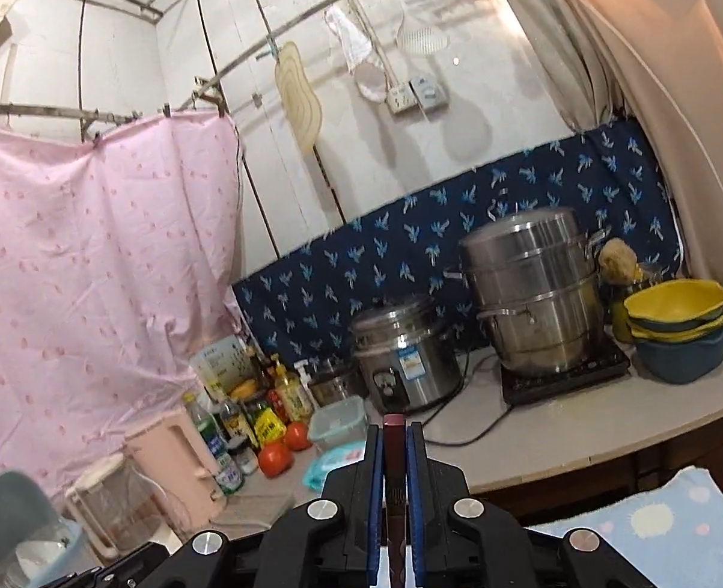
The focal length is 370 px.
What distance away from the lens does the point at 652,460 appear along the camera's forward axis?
52.0 cm

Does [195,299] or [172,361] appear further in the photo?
[195,299]

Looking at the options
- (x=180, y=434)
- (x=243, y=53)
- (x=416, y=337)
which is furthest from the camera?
(x=243, y=53)

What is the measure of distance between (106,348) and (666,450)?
1.285 metres

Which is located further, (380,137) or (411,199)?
(380,137)

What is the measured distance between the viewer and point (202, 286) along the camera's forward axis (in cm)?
115.5

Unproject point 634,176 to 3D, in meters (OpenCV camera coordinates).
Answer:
(0.718, -0.350, 0.775)

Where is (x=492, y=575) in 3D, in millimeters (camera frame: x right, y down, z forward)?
(23, 49, 49)

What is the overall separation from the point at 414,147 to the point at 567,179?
19.22 inches

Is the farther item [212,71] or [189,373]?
[212,71]

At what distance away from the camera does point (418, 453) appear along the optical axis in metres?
0.096

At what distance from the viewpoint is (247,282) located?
129.3cm

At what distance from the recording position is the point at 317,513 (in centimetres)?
7.0

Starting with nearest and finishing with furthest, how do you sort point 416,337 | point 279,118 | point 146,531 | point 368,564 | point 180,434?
1. point 368,564
2. point 146,531
3. point 180,434
4. point 416,337
5. point 279,118

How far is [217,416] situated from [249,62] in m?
1.310

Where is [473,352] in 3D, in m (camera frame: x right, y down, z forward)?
(0.352, 0.180, 1.123)

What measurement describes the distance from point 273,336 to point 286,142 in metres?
0.711

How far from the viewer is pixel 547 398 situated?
2.216 ft

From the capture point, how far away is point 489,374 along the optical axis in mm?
926

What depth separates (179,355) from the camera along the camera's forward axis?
1.064 meters

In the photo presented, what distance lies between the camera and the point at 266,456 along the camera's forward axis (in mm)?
824

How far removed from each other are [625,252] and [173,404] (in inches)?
48.81

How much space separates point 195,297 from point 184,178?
1.362 ft
